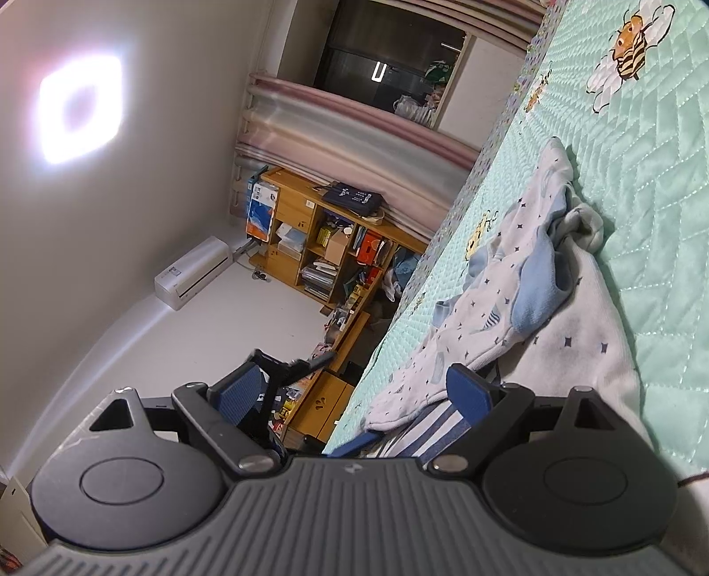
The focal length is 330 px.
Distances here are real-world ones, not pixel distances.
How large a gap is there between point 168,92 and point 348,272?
2.048 m

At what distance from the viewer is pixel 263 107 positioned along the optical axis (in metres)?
2.542

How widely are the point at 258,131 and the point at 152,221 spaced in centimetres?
123.7

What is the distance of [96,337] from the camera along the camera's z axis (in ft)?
6.692

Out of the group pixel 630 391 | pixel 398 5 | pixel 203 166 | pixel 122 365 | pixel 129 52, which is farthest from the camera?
pixel 203 166

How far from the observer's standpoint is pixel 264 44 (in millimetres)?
2242

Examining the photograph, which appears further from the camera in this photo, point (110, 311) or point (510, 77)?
point (110, 311)

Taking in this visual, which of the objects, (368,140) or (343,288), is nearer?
(368,140)

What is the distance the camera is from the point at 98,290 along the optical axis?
1.922 metres

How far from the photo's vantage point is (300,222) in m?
2.660

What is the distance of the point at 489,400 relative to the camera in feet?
0.304

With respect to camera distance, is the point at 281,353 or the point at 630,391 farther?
the point at 281,353

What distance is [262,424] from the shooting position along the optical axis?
275 mm

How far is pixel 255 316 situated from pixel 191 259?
798mm

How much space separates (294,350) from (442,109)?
2191 mm

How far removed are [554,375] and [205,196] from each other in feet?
10.520

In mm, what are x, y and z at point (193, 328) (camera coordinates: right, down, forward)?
(-1333, 321, 2472)

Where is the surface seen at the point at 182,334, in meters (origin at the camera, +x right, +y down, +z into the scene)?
(-1.401, 0.363, 2.402)

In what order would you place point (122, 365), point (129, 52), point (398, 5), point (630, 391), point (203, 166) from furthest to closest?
point (203, 166) > point (122, 365) > point (398, 5) > point (129, 52) > point (630, 391)

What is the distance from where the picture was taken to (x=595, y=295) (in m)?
0.098

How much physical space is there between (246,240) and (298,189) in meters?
0.965

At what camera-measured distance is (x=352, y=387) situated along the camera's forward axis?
189.1 cm

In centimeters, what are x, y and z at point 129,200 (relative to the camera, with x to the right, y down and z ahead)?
(-162.0, -63.7, 189.7)
